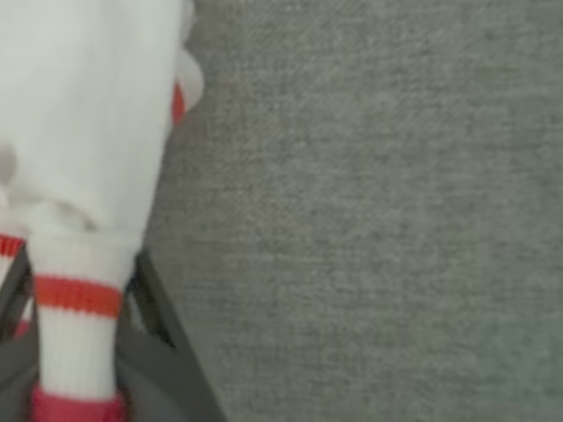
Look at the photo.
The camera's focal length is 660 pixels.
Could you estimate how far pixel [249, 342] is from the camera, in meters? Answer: 0.113 m
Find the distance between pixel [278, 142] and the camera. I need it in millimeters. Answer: 111 mm
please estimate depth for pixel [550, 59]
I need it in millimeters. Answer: 110 mm
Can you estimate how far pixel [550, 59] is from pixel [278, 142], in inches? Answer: 1.5 in
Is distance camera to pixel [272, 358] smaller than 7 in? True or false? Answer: true
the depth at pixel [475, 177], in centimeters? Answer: 11.1 cm
